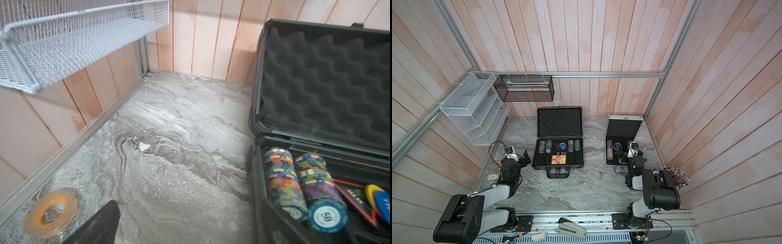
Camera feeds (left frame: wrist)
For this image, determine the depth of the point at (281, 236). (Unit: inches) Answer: 3.1
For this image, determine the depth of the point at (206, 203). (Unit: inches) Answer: 7.8
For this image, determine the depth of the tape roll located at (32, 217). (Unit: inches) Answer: 6.6
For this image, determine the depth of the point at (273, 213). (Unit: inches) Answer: 3.3
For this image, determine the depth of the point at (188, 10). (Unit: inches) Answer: 15.2
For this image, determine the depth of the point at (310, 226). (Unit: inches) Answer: 6.4
